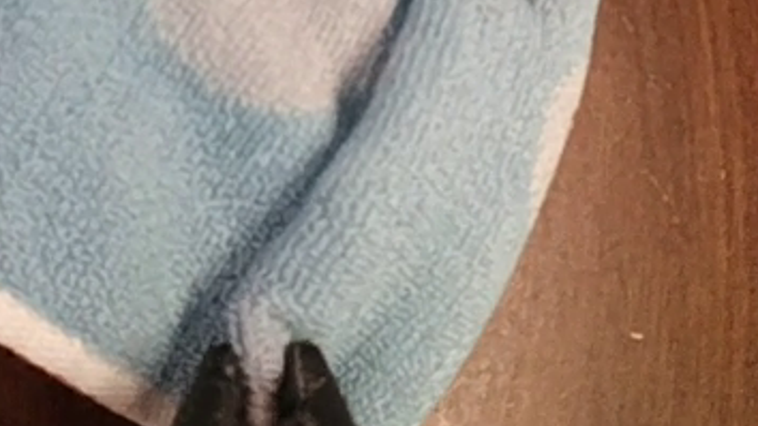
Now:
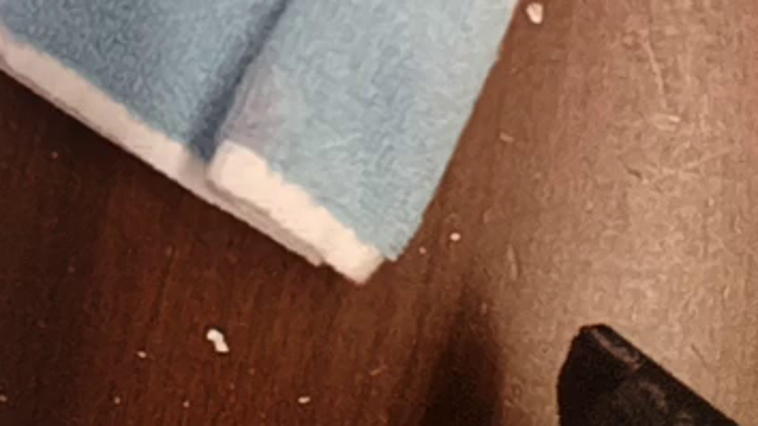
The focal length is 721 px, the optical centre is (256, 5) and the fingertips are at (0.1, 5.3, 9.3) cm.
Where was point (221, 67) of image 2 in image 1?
[195, 282]
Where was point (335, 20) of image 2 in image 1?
[346, 259]
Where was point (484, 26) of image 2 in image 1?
[505, 259]
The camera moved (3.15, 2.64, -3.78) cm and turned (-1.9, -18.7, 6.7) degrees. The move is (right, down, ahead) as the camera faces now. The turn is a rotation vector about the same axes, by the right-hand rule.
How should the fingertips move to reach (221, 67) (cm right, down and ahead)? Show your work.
Same point in image 1: (195, 282)
Lens distortion: noticeable, but triangulation still works here
Corrected for the turn = (195, 282) rotated by (1.9, 18.7, -6.7) degrees = (465, 255)
Disparity in x = 465 - 221 = 244 px
Pixels from centre = 465 - 256 = 209 px
Depth = (focal length * move right - pixels from centre * move ahead) / disparity = (721 * 3.15 - 209 * (-3.78)) / 244 = (2271.15 - (-790.02)) / 244 = 3061.17 / 244 = 12.5 cm
Right of the camera = (x - centre x) * depth / focal length = (221 - 256) * 12.5 / 721 = -0.6 cm
Down from the camera = (y - centre y) * depth / focal length = (67 - 5) * 12.5 / 721 = 1.1 cm
Offset = (right, down, depth) - fingertips = (-0.6, 1.1, 12.5) - (0.1, 5.3, 9.3) = (-0.7, -4.2, 3.2) cm
Between the fingers? no
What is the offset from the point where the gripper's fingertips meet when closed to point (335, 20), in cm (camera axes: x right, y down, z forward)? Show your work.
Same point in image 1: (346, 259)
Lens distortion: small
Corrected for the turn = (346, 259) rotated by (1.9, 18.7, -6.7) degrees = (634, 230)
Disparity in x = 634 - 335 = 299 px
Pixels from centre = 634 - 256 = 378 px
Depth = (focal length * move right - pixels from centre * move ahead) / disparity = (721 * 3.15 - 378 * (-3.78)) / 299 = (2271.15 - (-1428.84)) / 299 = 3699.99 / 299 = 12.4 cm
Right of the camera = (x - centre x) * depth / focal length = (335 - 256) * 12.4 / 721 = 1.4 cm
Down from the camera = (y - centre y) * depth / focal length = (20 - 5) * 12.4 / 721 = 0.3 cm
Offset = (right, down, depth) - fingertips = (1.4, 0.3, 12.4) - (0.1, 5.3, 9.3) = (1.3, -5.0, 3.1) cm
Between the fingers? no
